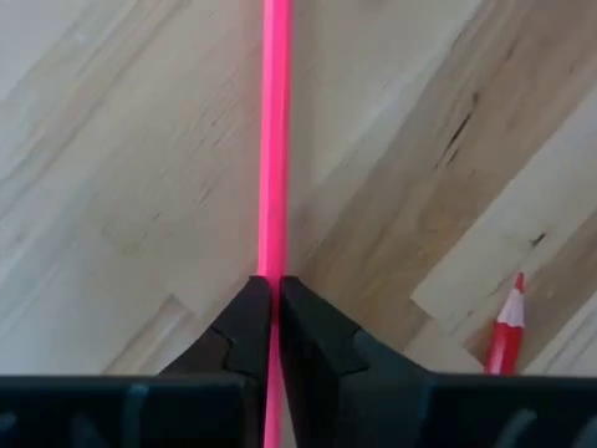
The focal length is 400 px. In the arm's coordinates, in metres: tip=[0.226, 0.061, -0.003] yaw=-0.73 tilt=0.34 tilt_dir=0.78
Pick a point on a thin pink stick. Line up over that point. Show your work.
Thin pink stick: pixel (274, 148)
Where the gripper would land: (275, 291)
Error right in the picture ≈ 0.000 m
Error up in the picture ≈ 0.042 m
Picture right, in the arm's axes = (cos(yaw), sin(yaw)) = (cos(-0.73), sin(-0.73)) = (0.745, -0.667)
Picture up, in the arm's axes = (-sin(yaw), cos(yaw)) = (0.667, 0.745)
Move = error right × picture right + error up × picture up = 0.000 × (0.745, -0.667) + 0.042 × (0.667, 0.745) = (0.028, 0.031) m
Goal = tip + move = (0.226, 0.061) + (0.028, 0.031) = (0.254, 0.092) m
Length of the move = √(0.028² + 0.031²) = 0.042 m
Lined up to begin with (within 0.02 m)? 0.042 ≥ 0.02, so no
